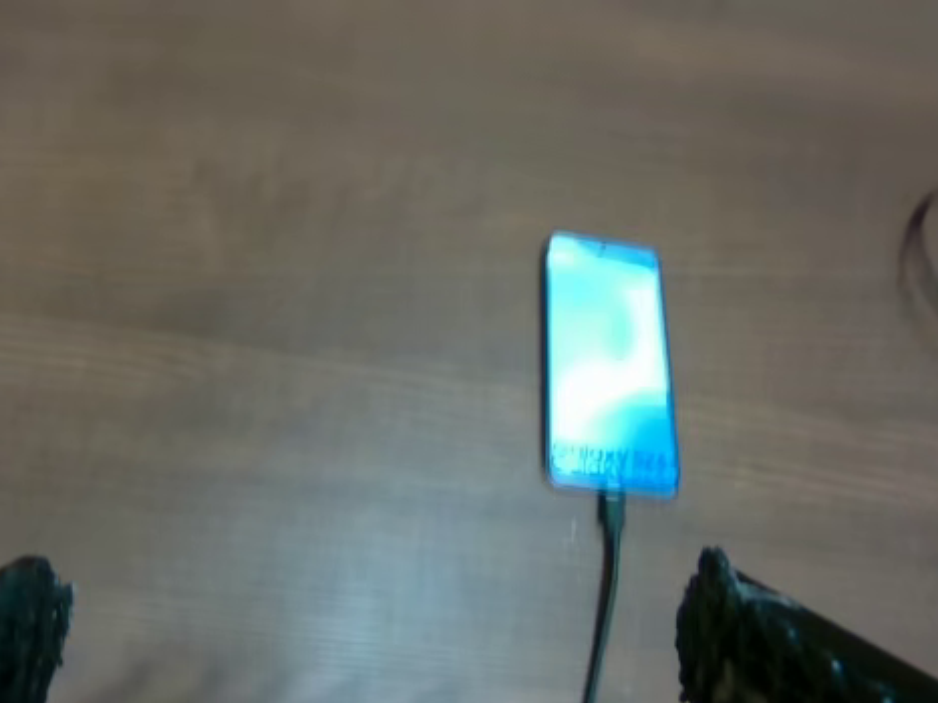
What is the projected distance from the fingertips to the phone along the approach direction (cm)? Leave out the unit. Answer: 24.7
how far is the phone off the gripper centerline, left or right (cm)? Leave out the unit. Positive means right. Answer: +12.8
